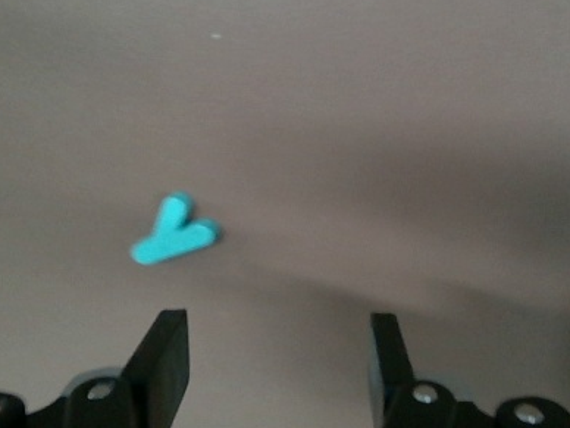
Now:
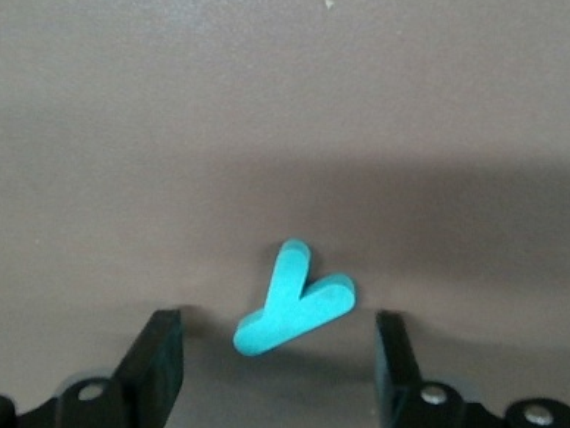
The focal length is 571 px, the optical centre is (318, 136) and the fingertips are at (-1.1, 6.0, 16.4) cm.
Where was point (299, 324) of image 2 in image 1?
[177, 248]
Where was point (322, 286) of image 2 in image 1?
[194, 225]
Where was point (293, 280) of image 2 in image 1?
[174, 219]
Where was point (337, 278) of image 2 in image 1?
[205, 222]
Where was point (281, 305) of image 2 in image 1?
[164, 234]
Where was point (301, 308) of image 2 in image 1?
[179, 238]
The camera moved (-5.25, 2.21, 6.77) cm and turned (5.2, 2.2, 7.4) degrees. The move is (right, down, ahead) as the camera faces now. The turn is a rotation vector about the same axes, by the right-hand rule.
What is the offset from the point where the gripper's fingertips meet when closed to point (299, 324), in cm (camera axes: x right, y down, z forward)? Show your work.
In image 1: (177, 248)
Lens distortion: small
Corrected for the turn = (177, 248) rotated by (-5.2, -2.2, -7.4) degrees = (169, 324)
Disparity in x = 169 - 299 = -130 px
Pixels from centre = 169 - 318 = -149 px
Depth = (focal length · move right - pixels from centre · move ahead) / disparity = (571 · (-5.25) - (-149) · 6.77) / (-130) = (-2997.75 - (-1008.73)) / (-130) = -1989.02 / (-130) = 15.3 cm
Right of the camera = (x - centre x) · depth / focal length = (299 - 318) · 15.3 / 571 = -0.5 cm
Down from the camera = (y - centre y) · depth / focal length = (324 - 136) · 15.3 / 571 = 5.0 cm
From the fingertips = (right, down, depth) - fingertips = (-0.5, 5.0, 15.3) - (-1.1, 6.0, 16.4) = (0.6, -1.0, -1.1) cm
Between the fingers? maybe
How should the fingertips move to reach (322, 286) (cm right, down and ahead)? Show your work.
In image 1: (194, 225)
Lens distortion: small
Corrected for the turn = (194, 225) rotated by (-5.2, -2.2, -7.4) degrees = (184, 297)
Disparity in x = 184 - 322 = -138 px
Pixels from centre = 184 - 318 = -134 px
Depth = (focal length · move right - pixels from centre · move ahead) / disparity = (571 · (-5.25) - (-134) · 6.77) / (-138) = (-2997.75 - (-907.18)) / (-138) = -2090.57 / (-138) = 15.1 cm
Right of the camera = (x - centre x) · depth / focal length = (322 - 318) · 15.1 / 571 = 0.1 cm
Down from the camera = (y - centre y) · depth / focal length = (286 - 136) · 15.1 / 571 = 4.0 cm
From the fingertips = (right, down, depth) - fingertips = (0.1, 4.0, 15.1) - (-1.1, 6.0, 16.4) = (1.2, -2.0, -1.3) cm
Between the fingers? no
